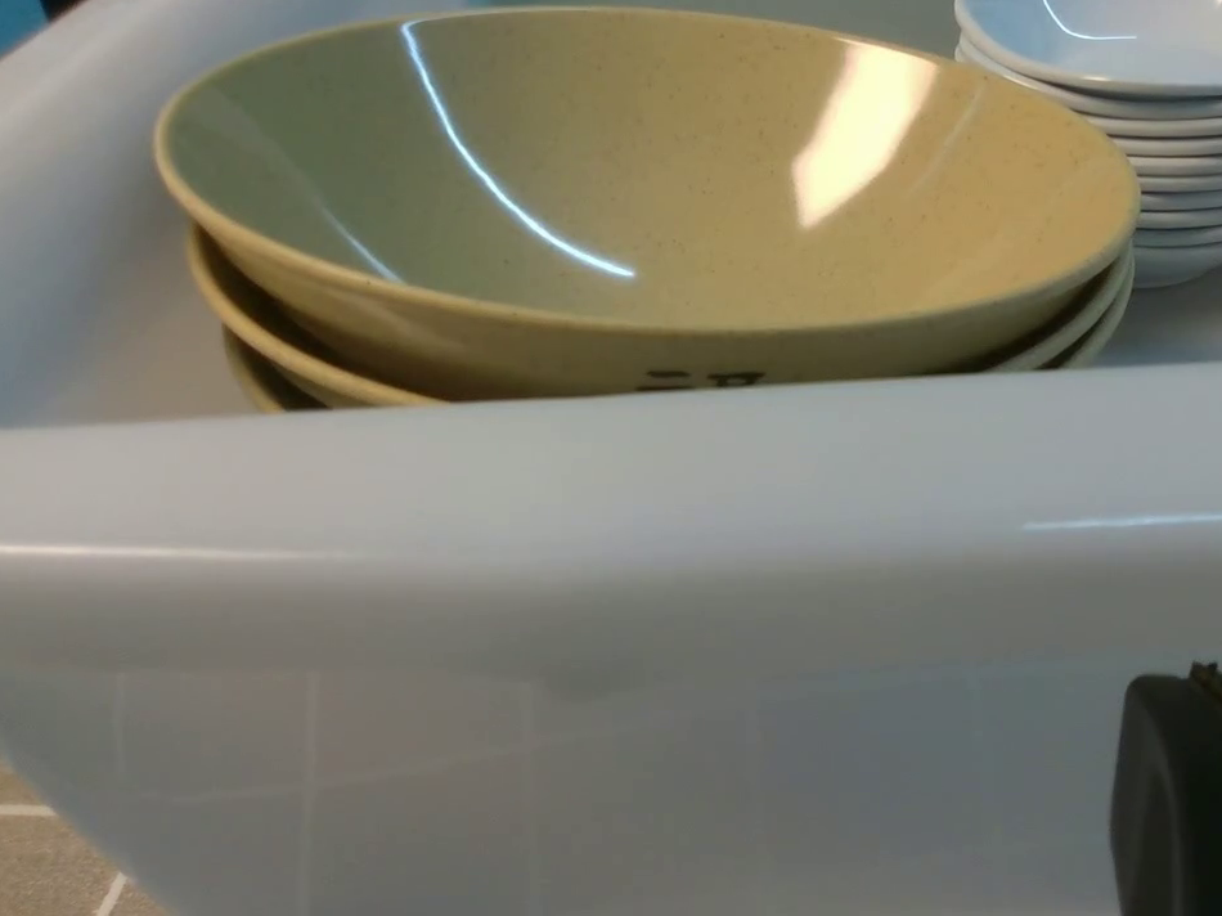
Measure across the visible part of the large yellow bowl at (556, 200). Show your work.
Real size ≈ 19.1 cm
Edges: (189, 214), (1135, 179)
Size in pixels = √((1135 - 189)² + (214 - 179)²) = 947 px
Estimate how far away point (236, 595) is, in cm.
12.2
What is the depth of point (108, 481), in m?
0.131
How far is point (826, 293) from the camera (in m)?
0.325
